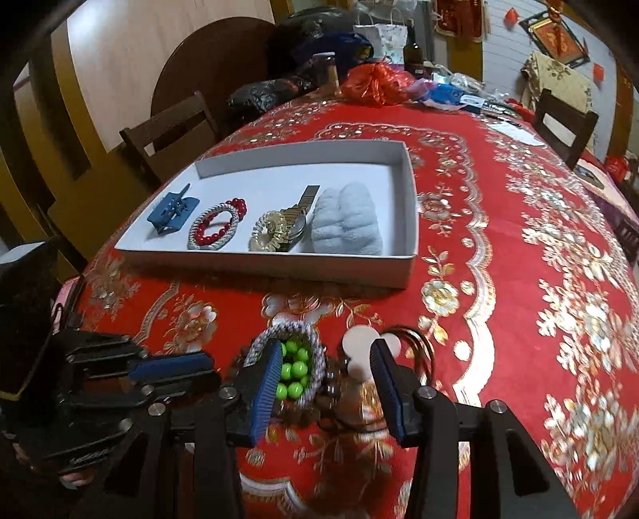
Seen from the camera, point (x=342, y=269) lies at a depth of 6.7 in.
The distance separating point (x=495, y=261) and point (x=342, y=269) is roughly 5.4 in.
The image puts point (x=342, y=154) at a depth of 11.8 in.
Looking at point (x=232, y=405) and point (x=256, y=233), what sits nearer the lens is point (x=232, y=405).
Depth-wise, of point (x=495, y=261) and point (x=366, y=358), the nearer is point (x=366, y=358).
